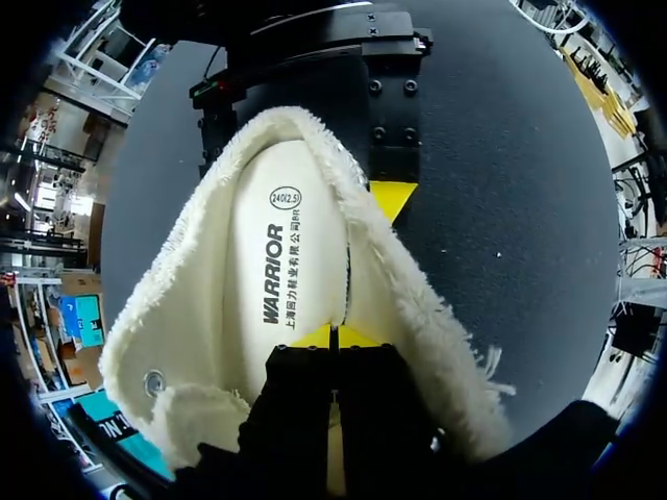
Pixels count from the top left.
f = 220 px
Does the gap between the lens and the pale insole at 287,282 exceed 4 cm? yes
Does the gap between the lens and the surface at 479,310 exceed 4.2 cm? yes
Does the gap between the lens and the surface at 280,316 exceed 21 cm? no
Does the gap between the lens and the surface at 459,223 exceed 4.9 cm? yes
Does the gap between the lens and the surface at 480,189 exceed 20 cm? no
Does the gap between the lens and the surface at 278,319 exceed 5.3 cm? yes
